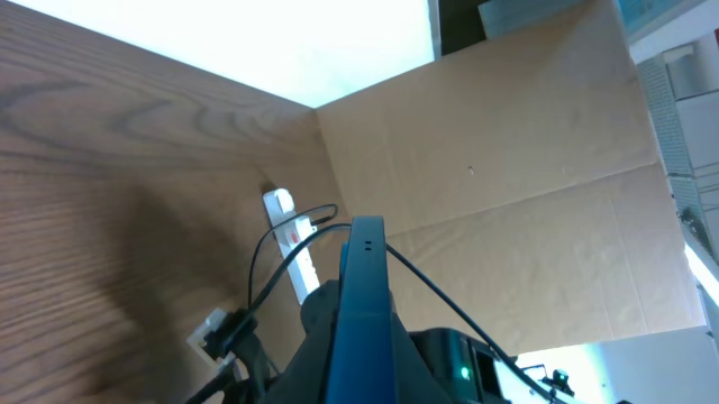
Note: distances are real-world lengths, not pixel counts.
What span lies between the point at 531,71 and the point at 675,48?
2895 mm

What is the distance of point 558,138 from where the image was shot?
0.882 m

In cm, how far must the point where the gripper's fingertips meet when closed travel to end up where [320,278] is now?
68.6

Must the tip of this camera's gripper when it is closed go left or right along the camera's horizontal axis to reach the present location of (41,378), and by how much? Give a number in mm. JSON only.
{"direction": "left", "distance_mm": 228}

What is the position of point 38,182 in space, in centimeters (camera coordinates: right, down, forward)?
(-26.3, -1.6, 29.3)

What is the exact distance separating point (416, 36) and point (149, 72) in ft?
1.644

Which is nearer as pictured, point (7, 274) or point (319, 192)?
point (7, 274)

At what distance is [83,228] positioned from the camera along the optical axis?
0.317 meters

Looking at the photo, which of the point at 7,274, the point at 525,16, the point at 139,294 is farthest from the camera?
the point at 525,16

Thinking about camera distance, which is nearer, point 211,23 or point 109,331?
point 109,331

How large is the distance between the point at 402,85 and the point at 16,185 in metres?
0.837

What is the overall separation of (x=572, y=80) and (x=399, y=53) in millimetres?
422

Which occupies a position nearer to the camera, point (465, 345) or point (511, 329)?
point (465, 345)

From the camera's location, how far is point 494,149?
924 mm

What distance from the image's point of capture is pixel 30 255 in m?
0.273

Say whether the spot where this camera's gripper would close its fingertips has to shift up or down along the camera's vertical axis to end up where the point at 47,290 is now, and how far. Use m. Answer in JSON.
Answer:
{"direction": "down", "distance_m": 0.034}

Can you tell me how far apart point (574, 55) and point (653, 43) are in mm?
2566

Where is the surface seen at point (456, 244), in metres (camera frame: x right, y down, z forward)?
(0.252, 0.111, 0.977)

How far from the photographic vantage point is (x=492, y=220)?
0.947 metres

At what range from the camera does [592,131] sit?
86.0cm

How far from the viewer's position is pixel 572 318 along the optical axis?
924 millimetres

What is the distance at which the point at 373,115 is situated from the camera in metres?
0.995

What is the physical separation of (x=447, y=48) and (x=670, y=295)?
2.652 ft

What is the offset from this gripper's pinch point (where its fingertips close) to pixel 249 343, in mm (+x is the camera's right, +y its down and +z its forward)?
(-95, 87, 216)

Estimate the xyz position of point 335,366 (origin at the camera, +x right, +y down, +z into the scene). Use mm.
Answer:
(-5, 30, 67)

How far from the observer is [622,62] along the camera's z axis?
32.56 inches

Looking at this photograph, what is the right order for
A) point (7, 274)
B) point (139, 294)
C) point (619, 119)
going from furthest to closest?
point (619, 119) > point (139, 294) > point (7, 274)
